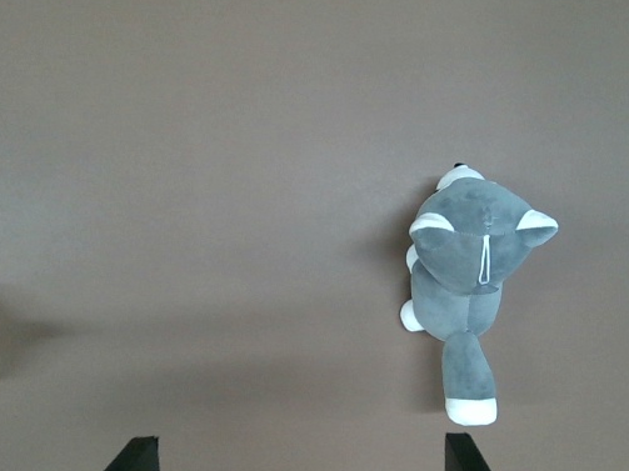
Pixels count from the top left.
Input: Please find the distance between the toy at column 474, row 231 and the gripper's fingertips. Tell me briefly.
Output: Approximately 33.3 cm.
